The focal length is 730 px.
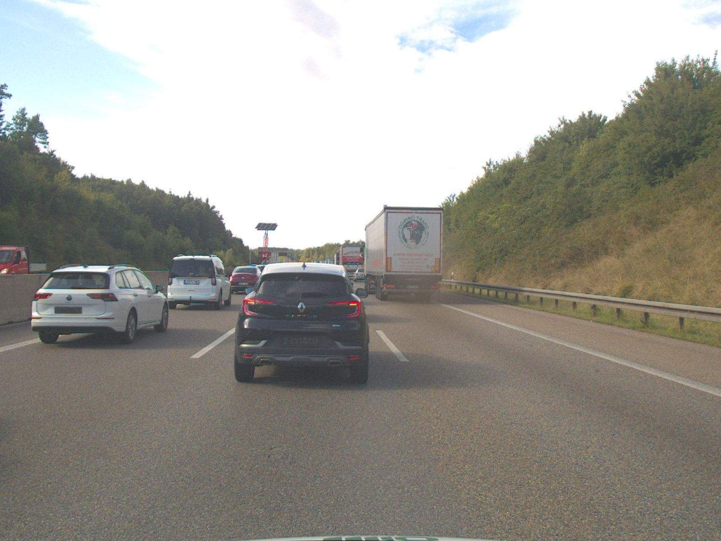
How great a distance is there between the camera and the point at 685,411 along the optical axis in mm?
8091

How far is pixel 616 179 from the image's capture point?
50700mm

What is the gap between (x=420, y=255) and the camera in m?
31.4

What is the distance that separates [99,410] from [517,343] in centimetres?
958

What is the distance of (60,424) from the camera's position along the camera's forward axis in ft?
22.7

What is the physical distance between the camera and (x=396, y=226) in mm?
31287

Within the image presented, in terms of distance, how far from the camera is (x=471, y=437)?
6.77 m

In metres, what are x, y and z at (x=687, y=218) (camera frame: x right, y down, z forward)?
(15.49, -2.32, 34.86)

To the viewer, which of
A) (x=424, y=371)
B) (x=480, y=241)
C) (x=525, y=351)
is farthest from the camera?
(x=480, y=241)

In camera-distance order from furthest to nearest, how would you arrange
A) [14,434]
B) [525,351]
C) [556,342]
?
[556,342]
[525,351]
[14,434]

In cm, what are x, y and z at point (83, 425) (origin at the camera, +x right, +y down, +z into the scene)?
(-265, 141, 689)

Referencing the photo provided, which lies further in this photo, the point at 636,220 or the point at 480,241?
the point at 480,241

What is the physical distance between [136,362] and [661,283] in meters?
21.8

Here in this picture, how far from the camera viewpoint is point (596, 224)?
44106mm

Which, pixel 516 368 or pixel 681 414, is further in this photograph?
pixel 516 368

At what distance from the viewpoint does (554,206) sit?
56.1m

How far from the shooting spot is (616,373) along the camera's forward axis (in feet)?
36.0

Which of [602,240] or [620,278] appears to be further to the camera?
[602,240]

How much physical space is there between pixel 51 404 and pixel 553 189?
2334 inches

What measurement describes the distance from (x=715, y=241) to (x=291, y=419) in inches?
1023

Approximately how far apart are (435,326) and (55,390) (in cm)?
1217

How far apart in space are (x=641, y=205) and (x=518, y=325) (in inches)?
919

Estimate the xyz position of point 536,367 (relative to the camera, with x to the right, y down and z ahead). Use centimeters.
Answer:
(276, 144, 1150)
